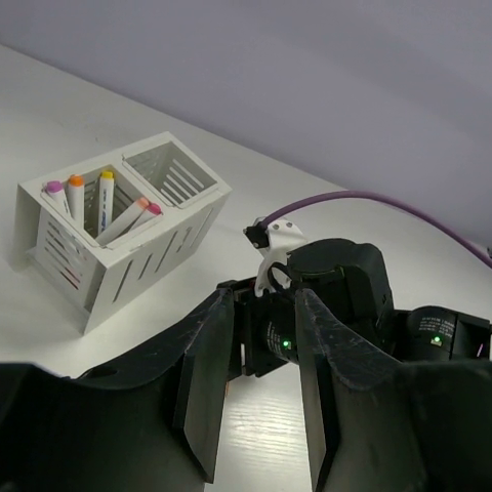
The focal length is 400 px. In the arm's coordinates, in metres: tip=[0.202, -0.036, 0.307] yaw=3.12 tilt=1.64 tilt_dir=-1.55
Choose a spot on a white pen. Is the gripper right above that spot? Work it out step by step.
White pen: pixel (106, 194)
Spot straight below the gripper: (112, 483)
Offset right in the picture ≈ -0.089 m
Offset up in the picture ≈ 0.227 m
Picture right, in the arm's axes = (cos(yaw), sin(yaw)) = (cos(3.12), sin(3.12)) = (-1.000, 0.022)
Picture up, in the arm's axes = (-sin(yaw), cos(yaw)) = (-0.022, -1.000)
Move = offset right · picture right + offset up · picture up = -0.089 · (-1.000, 0.022) + 0.227 · (-0.022, -1.000) = (0.084, -0.229) m
Goal = tip + move = (0.202, -0.036) + (0.084, -0.229) = (0.286, -0.265) m
Length of the move = √(0.084² + (-0.229)²) = 0.244 m
Lined up (within 0.02 m)? 0.244 ≥ 0.02, so no
